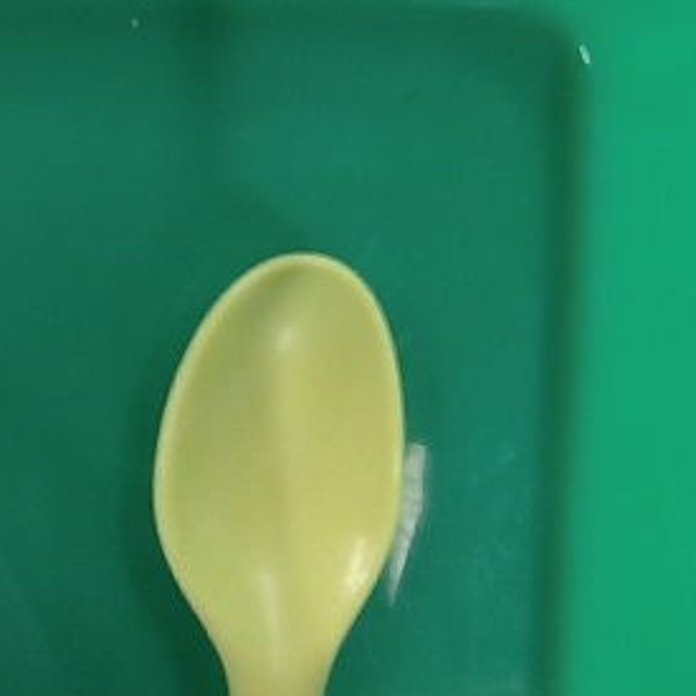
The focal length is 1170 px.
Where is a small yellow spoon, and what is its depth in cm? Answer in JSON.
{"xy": [282, 426], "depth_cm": 14.6}
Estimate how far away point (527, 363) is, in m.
0.165
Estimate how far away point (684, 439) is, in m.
0.162
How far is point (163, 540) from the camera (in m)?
0.147
